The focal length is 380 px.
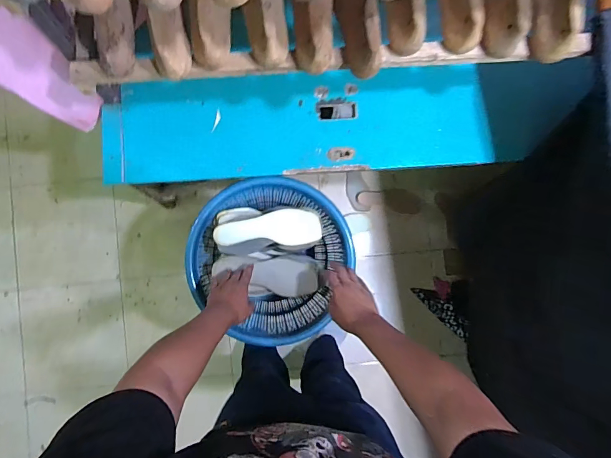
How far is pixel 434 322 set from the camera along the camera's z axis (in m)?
1.469

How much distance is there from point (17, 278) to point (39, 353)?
0.292 m

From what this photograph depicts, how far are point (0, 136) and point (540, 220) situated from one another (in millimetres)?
1780

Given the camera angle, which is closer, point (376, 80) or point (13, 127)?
point (376, 80)

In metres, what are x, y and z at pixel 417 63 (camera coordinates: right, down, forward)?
(0.183, -0.275, 0.656)

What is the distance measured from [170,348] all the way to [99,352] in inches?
38.65

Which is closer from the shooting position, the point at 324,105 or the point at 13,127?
the point at 324,105

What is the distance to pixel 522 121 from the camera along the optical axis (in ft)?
2.795

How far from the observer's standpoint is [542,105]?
2.667ft

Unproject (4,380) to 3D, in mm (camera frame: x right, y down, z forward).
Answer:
(-1144, 578, 1340)

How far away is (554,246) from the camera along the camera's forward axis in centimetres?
88.9

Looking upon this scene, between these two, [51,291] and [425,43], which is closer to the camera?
[425,43]

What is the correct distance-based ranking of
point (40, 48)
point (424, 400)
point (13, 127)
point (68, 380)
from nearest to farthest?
1. point (424, 400)
2. point (40, 48)
3. point (68, 380)
4. point (13, 127)

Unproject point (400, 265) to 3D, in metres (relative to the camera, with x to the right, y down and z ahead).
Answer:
(0.356, 0.138, 1.491)

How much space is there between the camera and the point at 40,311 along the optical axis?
134.0 centimetres

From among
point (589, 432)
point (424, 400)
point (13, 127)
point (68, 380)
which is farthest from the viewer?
point (13, 127)

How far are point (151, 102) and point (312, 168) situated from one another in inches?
15.64

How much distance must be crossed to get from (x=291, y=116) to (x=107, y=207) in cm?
87.9

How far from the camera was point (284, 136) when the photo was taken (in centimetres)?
87.9

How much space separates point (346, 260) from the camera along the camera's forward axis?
88.5cm

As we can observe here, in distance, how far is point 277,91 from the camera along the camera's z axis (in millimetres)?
873

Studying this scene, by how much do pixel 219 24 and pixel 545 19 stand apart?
0.504 meters

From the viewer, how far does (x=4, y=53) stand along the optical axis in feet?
1.825
